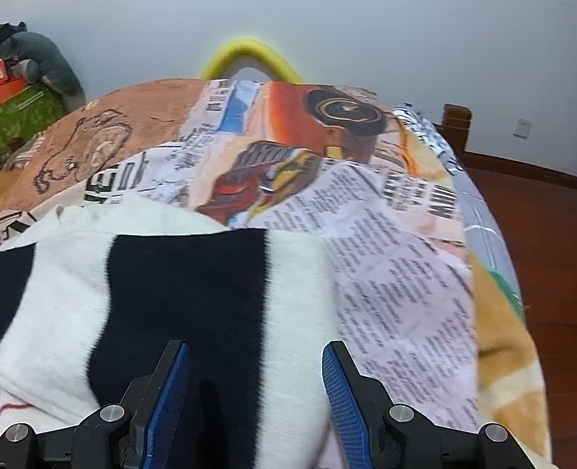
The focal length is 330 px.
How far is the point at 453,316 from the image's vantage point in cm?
16.4

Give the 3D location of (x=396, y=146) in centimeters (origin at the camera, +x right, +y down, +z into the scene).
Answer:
(15.8, -13.1, 45.9)

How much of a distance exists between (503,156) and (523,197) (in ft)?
0.746

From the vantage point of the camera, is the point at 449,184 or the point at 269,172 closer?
the point at 269,172

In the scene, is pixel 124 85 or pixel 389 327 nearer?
pixel 389 327

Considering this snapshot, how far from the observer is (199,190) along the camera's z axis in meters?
0.309

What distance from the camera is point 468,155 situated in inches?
55.19

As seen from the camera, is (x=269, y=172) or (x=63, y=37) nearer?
(x=269, y=172)

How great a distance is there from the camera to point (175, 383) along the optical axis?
0.082 metres

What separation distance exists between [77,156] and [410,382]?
65.9cm

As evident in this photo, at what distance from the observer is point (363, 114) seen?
517 mm

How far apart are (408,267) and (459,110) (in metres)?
0.688

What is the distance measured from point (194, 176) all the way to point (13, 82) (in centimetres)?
150.7

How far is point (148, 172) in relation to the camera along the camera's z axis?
0.377 m

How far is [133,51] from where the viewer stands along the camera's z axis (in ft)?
4.064

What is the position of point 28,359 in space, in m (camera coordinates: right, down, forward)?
(-0.162, 0.075, 0.151)

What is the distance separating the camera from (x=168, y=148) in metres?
0.394

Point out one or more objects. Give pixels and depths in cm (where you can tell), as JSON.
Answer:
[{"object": "newspaper-print blanket", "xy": [393, 257], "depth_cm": 19.9}, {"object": "sweater", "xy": [178, 300]}]
